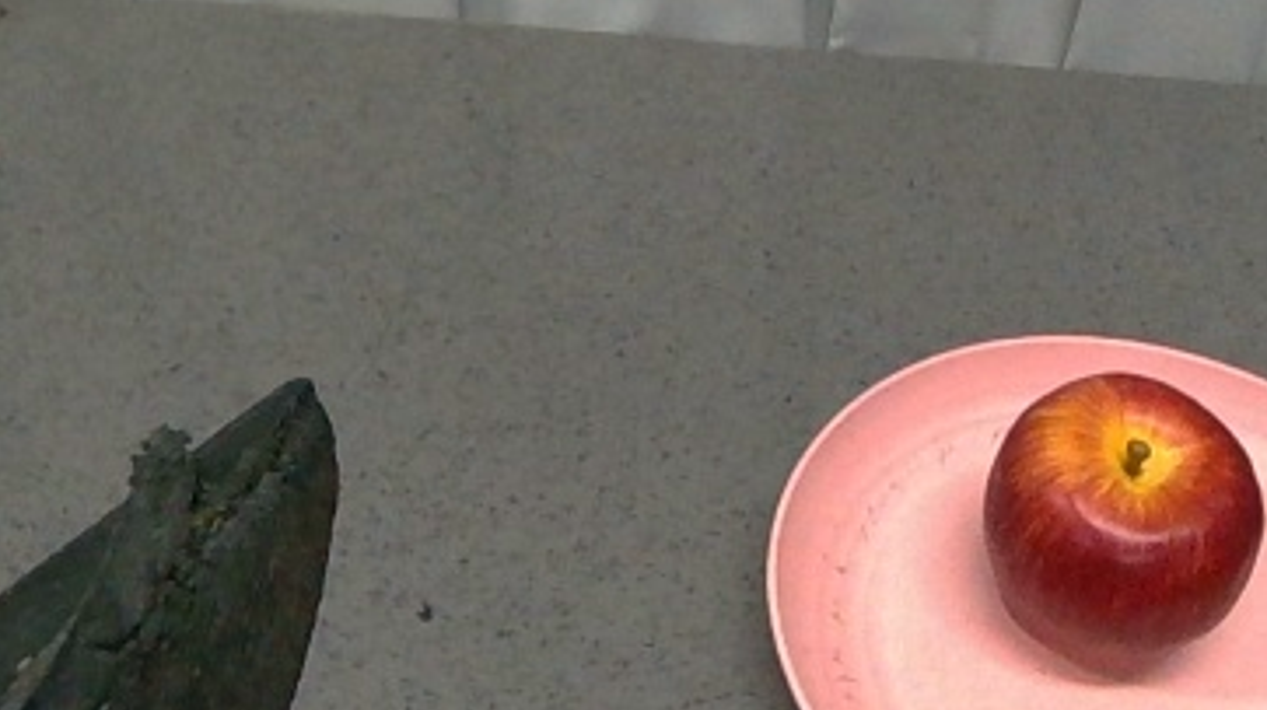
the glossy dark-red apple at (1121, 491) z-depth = 15.3 inches.
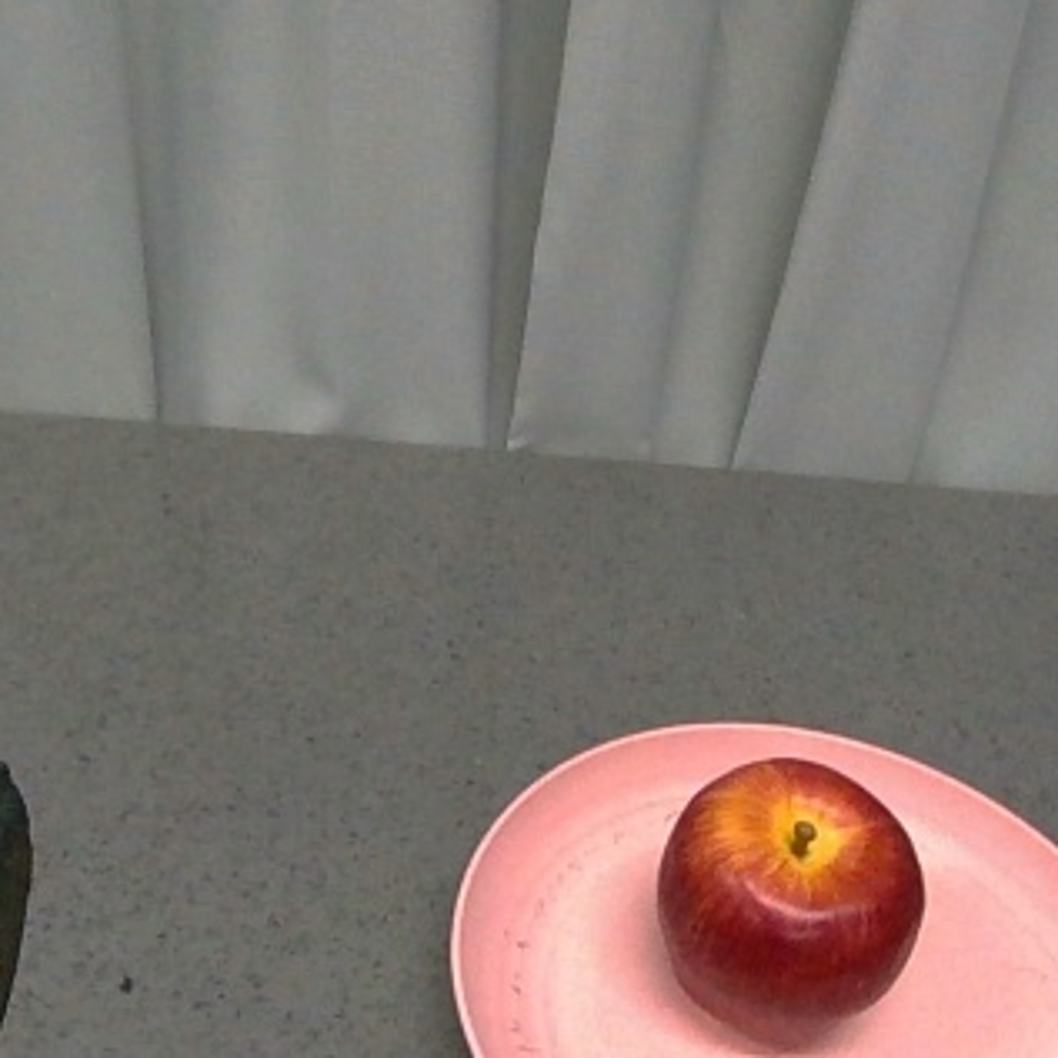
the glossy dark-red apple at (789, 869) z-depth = 15.3 inches.
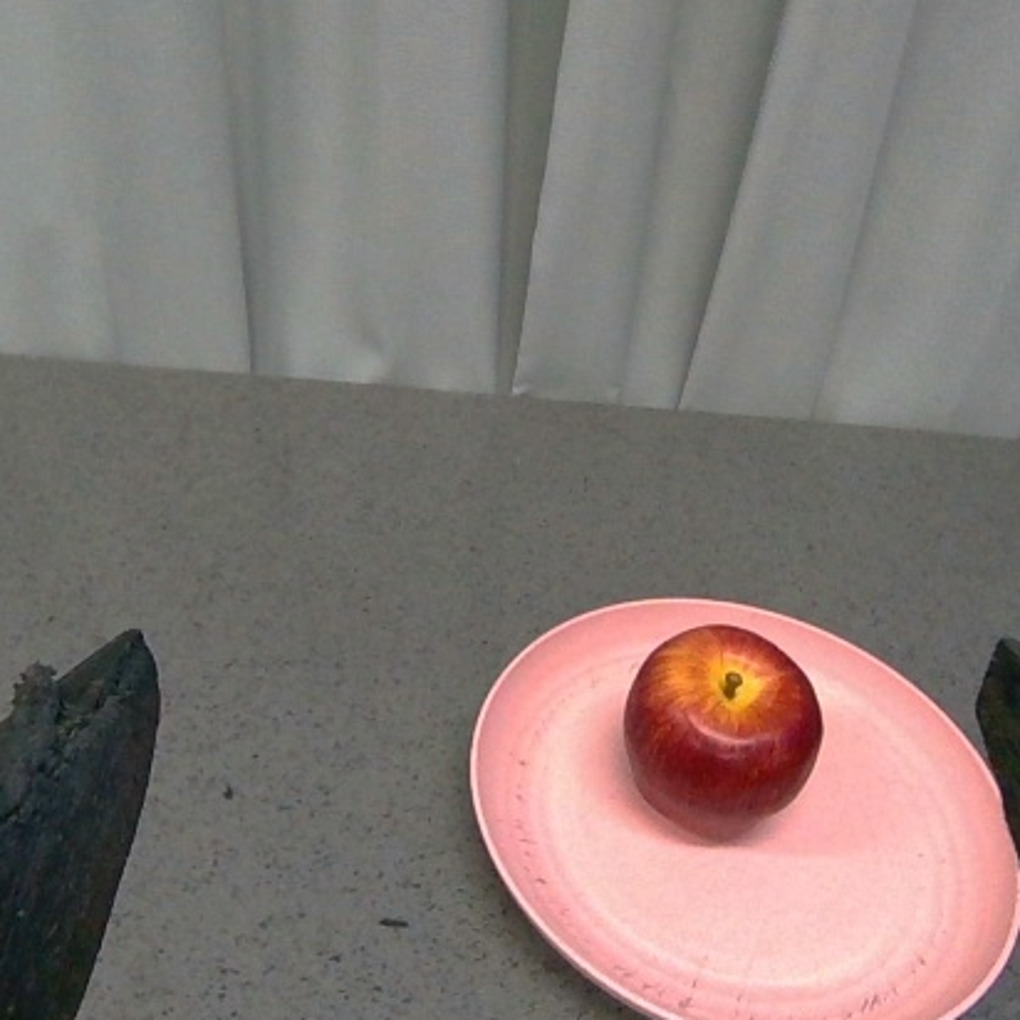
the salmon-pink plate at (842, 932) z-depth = 15.0 inches.
